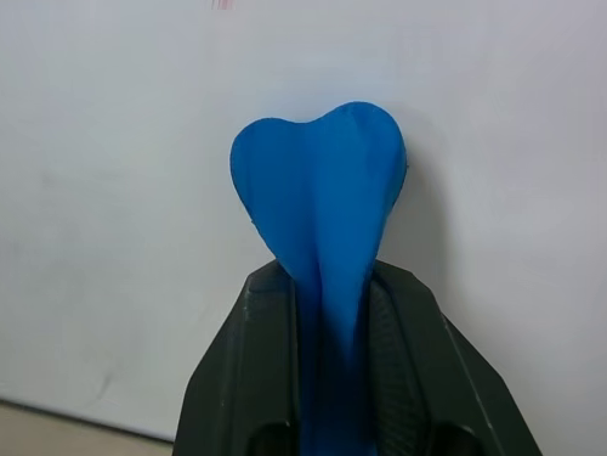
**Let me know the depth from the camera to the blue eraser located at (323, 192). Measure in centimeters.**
around 9.3 centimeters

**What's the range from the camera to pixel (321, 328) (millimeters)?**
around 86 millimeters

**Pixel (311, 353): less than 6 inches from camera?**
yes

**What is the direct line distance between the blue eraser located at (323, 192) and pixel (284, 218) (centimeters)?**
around 0.9 centimeters

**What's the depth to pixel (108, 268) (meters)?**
around 0.143 meters

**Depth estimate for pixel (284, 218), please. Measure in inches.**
around 3.6 inches

